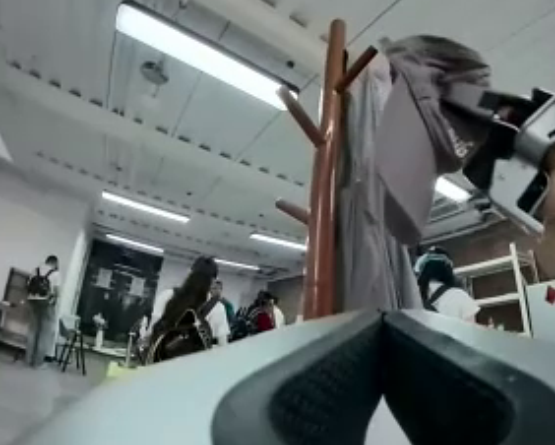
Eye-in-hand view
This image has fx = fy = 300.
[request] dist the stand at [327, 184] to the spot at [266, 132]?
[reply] roughly 8.3 ft
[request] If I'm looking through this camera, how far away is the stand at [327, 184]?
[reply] roughly 1.2 ft
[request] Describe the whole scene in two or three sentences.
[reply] A tilted, low view shows a large room with a pale ceiling and bright strip lights, where several people stand in the background, some wearing backpacks. In front of them is a wooden rack with grey fabric and a cap hanging on it, and a robotic device reaches in from the right. Two dark gripper fingers show at the bottom of the view.
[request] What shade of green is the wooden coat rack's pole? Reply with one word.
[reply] Brown.
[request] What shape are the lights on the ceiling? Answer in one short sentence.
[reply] They are long, narrow rectangles.
